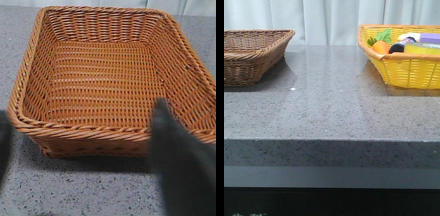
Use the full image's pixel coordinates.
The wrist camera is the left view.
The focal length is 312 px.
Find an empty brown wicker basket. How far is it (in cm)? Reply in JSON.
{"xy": [37, 56], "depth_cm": 44.1}
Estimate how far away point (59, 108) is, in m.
0.412
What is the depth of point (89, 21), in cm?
58.4
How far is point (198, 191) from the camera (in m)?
0.083
